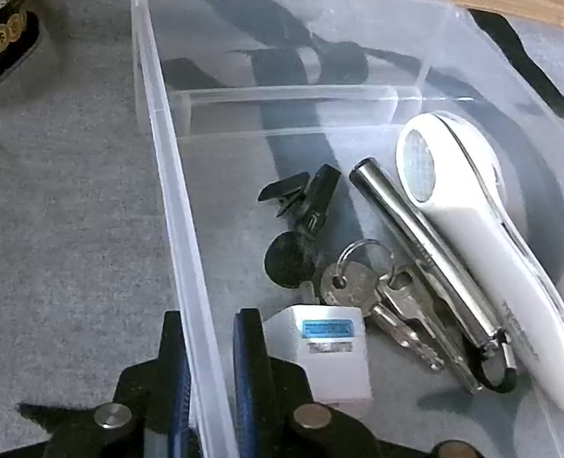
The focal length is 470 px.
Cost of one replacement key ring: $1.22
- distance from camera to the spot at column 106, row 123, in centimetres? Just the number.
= 22.2
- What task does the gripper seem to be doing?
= Gripping the side of a plastic bin
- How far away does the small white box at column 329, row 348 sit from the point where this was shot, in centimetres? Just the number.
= 12.7
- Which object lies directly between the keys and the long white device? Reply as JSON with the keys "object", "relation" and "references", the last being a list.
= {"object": "silver metal tube", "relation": "between", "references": ["keys", "long white device"]}
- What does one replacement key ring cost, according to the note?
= $1.22
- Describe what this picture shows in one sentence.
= A black gripper straddles the wall of a clear plastic bin on grey fabric, with keys on a ring, a metal tube, a small black clip, a small white block and a long white device inside.
